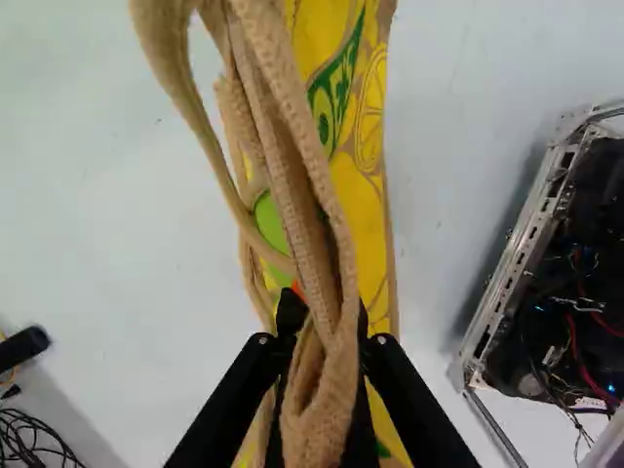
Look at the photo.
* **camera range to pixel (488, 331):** 45 cm
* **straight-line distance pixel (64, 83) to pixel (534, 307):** 100 cm
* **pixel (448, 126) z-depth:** 45 cm
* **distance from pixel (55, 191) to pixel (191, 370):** 50 cm
